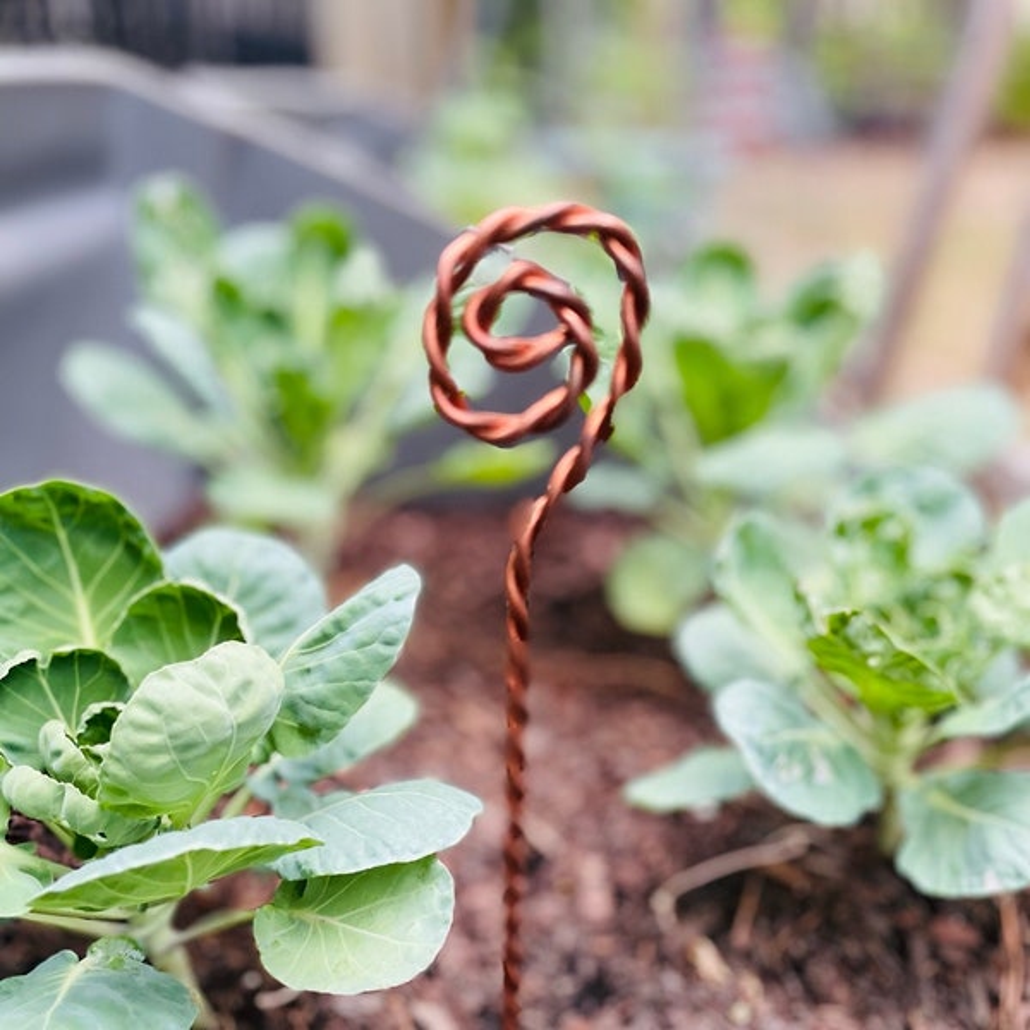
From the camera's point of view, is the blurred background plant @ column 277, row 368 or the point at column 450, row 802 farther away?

blurred background plant @ column 277, row 368

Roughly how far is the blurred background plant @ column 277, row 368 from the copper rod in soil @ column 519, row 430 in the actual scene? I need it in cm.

41.2

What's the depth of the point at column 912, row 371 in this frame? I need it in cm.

125.9

